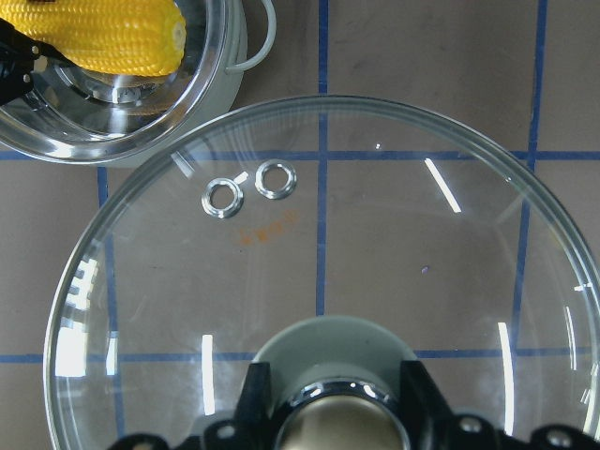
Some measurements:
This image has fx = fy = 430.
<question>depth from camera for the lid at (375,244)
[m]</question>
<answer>0.495 m.</answer>
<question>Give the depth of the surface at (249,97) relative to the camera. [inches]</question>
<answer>The camera is 18.3 in from the surface at (249,97).</answer>
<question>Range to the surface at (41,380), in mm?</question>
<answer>512 mm.</answer>
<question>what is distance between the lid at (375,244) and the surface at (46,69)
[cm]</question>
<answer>Approximately 37.8 cm.</answer>
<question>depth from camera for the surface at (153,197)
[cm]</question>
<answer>The camera is 19.9 cm from the surface at (153,197).</answer>
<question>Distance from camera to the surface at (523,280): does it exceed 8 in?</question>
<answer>Yes.</answer>
